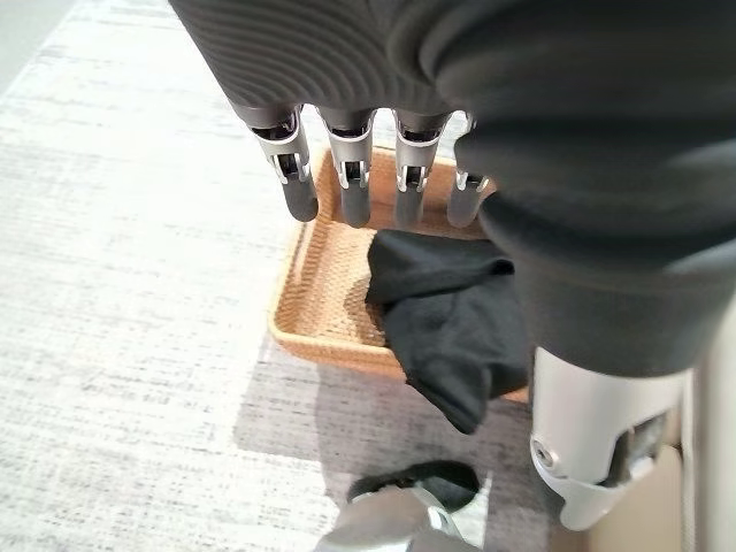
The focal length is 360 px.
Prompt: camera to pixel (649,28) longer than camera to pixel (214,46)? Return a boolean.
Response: false

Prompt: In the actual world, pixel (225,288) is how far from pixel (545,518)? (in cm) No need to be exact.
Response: 65cm

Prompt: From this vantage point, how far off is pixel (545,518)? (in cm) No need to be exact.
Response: 55cm

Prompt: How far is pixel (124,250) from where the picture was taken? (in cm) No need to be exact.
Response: 68cm

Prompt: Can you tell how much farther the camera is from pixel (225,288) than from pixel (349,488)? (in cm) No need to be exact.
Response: 10cm

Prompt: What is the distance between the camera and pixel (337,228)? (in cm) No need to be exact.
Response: 57cm

